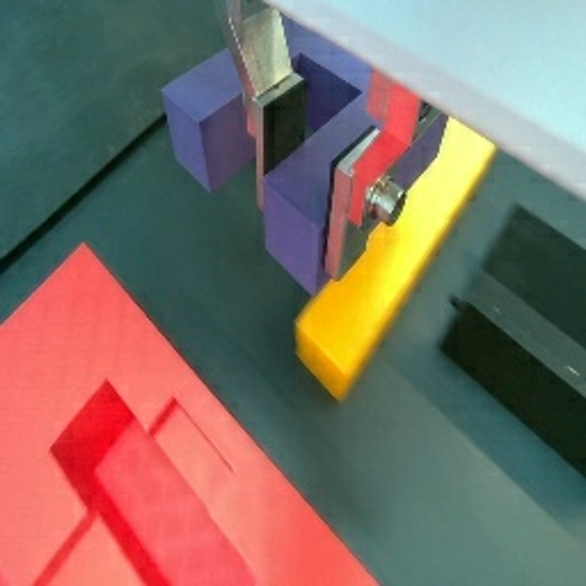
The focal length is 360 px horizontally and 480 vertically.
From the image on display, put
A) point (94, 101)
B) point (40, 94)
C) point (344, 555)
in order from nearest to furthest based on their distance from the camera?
point (344, 555) < point (40, 94) < point (94, 101)

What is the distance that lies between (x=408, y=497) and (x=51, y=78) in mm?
333

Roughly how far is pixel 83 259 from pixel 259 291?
11.2cm

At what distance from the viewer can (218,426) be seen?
0.556 ft

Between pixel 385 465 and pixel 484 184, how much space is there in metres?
0.197

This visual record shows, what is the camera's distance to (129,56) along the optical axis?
299 millimetres

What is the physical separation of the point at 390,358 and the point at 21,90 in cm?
30.0

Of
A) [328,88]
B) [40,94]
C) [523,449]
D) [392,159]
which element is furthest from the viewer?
[40,94]

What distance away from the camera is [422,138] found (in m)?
0.172

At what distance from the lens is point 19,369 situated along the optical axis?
0.594 ft

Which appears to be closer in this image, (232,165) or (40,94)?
(232,165)

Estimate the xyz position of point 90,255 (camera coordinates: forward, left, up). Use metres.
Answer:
(0.207, 0.113, 0.018)

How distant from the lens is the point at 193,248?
0.898 ft

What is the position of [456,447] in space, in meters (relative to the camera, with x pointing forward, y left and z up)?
(0.217, -0.104, -0.069)

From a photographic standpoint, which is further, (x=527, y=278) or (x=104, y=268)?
(x=527, y=278)

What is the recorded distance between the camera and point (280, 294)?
0.258 meters

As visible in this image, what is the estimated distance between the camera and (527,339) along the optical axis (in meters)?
0.189

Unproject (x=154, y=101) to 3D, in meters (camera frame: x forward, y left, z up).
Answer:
(0.315, 0.116, 0.129)

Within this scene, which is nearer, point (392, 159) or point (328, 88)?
point (392, 159)

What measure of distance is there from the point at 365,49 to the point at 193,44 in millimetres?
310

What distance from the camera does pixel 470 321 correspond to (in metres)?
0.205

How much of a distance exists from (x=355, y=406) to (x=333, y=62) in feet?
0.497

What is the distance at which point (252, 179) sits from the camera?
11.78 inches
